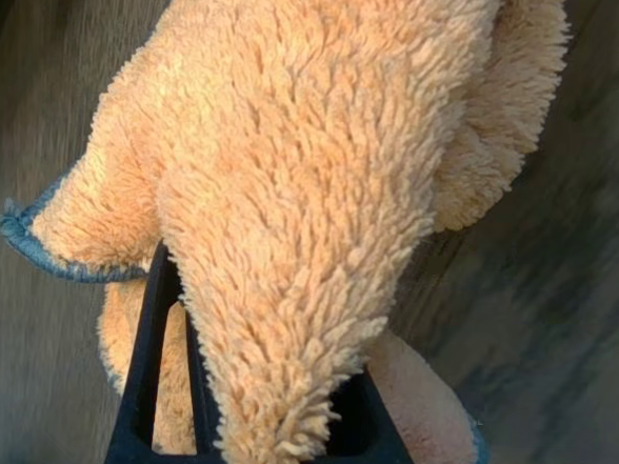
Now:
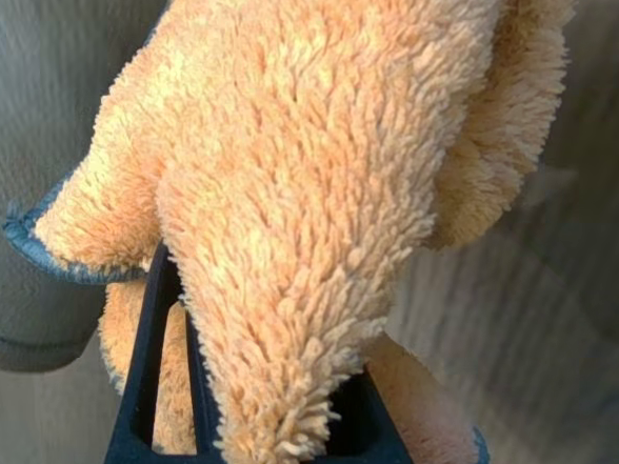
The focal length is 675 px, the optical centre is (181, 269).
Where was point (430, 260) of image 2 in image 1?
hidden
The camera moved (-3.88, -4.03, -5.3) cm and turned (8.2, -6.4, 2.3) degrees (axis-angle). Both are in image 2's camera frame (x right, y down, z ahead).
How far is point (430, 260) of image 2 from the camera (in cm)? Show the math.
Same point in image 1: hidden, so can't triangulate
Depth by eye ≈ 24.6 cm
